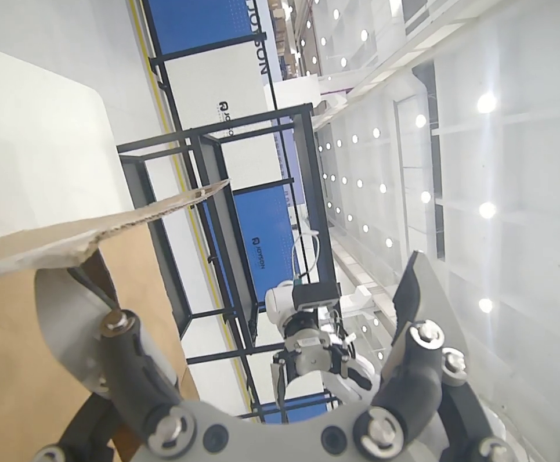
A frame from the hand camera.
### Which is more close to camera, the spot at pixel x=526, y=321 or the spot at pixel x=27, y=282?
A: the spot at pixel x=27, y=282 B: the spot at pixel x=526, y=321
A

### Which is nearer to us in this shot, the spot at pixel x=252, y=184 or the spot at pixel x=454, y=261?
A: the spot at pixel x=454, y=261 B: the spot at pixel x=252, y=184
B

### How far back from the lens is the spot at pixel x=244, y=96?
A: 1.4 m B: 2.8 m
B

